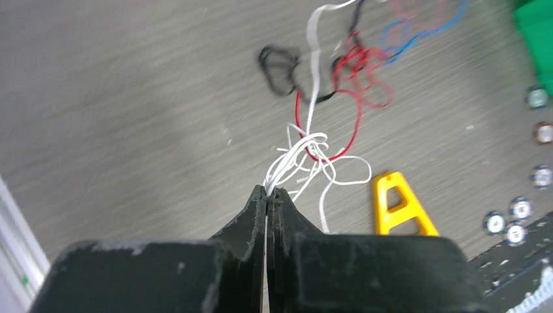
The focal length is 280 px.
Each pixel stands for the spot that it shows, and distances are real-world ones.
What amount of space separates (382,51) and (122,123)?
355 millimetres

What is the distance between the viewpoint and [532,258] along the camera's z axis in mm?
457

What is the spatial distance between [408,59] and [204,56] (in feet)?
0.937

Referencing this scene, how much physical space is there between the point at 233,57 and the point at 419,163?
303 millimetres

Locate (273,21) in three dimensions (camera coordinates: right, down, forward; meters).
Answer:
(-0.004, -0.176, 0.364)

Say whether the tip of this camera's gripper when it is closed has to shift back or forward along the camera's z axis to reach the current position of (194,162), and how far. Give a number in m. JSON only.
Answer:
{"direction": "forward", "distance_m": 0.200}

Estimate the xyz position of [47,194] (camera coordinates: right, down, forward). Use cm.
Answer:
(-26.2, 4.3, 31.9)

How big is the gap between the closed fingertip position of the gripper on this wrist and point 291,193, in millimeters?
229

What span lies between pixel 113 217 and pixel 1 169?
12.7 cm

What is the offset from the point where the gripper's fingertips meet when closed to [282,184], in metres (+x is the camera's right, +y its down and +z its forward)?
(0.010, 0.017, 0.224)

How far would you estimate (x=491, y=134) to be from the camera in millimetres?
436

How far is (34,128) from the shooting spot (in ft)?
1.032

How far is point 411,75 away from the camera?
405mm

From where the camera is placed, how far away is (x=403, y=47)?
1.319 feet

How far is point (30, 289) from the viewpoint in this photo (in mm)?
327

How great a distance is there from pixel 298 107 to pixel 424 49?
210mm

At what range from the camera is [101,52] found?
32.6 cm

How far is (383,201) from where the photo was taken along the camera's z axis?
15.13 inches

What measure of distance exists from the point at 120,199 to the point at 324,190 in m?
0.257

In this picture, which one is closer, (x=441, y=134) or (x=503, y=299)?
(x=441, y=134)

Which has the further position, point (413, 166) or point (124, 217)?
point (413, 166)

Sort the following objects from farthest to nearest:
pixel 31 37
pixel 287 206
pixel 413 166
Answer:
pixel 413 166
pixel 31 37
pixel 287 206

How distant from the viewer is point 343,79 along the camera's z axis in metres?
0.385

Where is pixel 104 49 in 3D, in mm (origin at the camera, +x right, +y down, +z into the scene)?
(-201, -125, 326)

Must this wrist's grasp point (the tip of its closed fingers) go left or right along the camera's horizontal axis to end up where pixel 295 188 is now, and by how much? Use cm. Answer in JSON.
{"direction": "right", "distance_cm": 2.8}

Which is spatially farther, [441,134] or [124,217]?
[441,134]

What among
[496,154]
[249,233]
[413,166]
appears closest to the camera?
[249,233]
